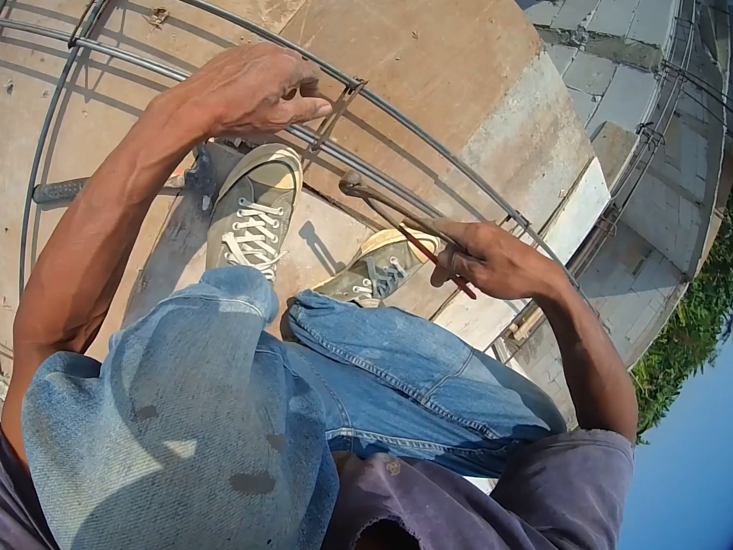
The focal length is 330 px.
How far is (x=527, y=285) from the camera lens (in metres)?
0.277

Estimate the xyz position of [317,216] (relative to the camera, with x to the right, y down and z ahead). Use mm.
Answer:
(-71, -85, 464)

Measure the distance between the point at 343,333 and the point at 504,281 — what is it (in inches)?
9.30

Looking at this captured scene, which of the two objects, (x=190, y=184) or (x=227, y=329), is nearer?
(x=227, y=329)

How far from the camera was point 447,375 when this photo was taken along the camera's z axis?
0.385 metres

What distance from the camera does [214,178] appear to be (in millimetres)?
365

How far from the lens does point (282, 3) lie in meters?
0.269

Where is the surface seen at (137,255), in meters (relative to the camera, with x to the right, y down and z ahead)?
(-0.336, -0.027, 0.397)

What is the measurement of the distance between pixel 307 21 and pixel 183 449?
413 millimetres

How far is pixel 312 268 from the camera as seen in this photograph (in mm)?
521

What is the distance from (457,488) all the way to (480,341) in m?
0.641

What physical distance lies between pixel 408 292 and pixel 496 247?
34.5 centimetres

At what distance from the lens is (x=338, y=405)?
0.359m

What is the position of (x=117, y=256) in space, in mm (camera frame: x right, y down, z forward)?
(-179, -12, 186)

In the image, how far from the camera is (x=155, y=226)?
1.259ft

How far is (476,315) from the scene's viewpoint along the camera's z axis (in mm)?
754

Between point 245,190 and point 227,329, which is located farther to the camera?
point 245,190

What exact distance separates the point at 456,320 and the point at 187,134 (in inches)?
26.93

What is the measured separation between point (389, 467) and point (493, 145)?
488 mm

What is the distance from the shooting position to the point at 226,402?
0.102 m
